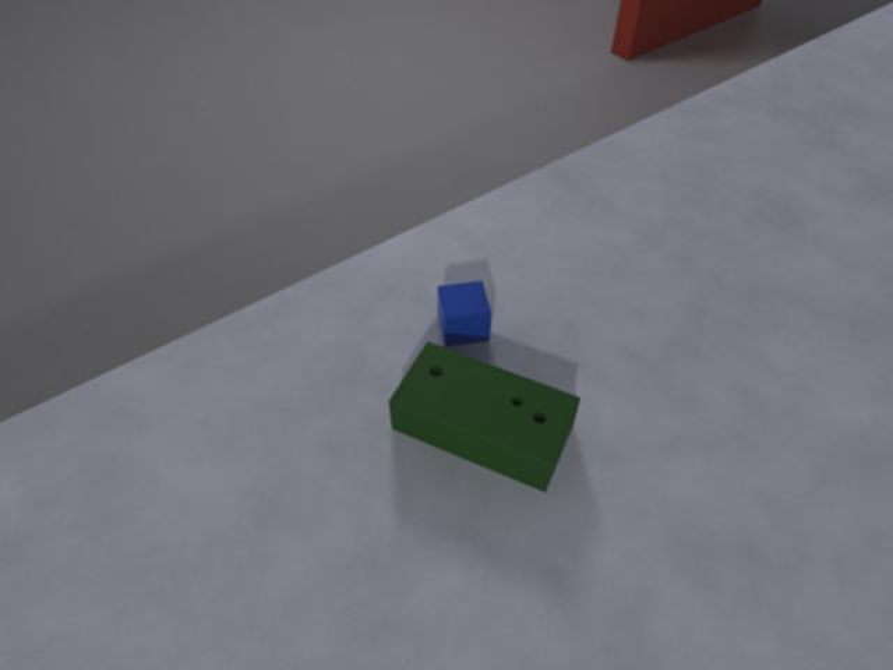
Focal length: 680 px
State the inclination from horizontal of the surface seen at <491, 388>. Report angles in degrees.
0
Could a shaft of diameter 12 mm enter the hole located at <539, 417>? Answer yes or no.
No
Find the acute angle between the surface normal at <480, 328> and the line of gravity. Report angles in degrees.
90
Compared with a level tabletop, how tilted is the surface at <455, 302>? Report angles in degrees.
0
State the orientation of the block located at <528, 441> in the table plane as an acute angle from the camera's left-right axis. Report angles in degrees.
25
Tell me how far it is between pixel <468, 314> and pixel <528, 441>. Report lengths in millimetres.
90
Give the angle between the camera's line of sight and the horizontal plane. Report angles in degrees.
49
